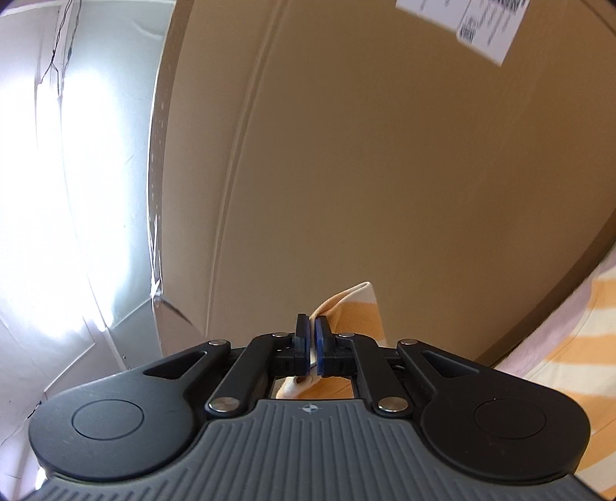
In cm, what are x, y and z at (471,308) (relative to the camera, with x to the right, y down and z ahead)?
(15.8, 5.5, 25.1)

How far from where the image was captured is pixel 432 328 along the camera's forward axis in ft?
0.92

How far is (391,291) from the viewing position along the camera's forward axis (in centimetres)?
27.6

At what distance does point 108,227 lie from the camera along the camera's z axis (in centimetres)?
108.4

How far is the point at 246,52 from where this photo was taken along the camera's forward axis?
20.8 centimetres

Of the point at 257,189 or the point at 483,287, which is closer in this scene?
the point at 483,287

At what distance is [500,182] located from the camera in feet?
0.60

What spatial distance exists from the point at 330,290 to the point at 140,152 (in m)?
1.21

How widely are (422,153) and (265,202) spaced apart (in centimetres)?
15.9

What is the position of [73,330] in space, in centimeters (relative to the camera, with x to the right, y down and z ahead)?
(-122.9, 39.2, 103.8)

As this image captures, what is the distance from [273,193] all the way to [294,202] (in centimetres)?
2.4

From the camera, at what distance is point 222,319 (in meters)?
0.44

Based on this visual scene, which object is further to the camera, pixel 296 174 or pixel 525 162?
pixel 296 174

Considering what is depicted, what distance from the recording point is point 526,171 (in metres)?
0.17

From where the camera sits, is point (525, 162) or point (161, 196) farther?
point (161, 196)

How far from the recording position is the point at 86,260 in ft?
3.31

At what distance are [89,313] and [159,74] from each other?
1.41 meters

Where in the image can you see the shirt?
[356,305]
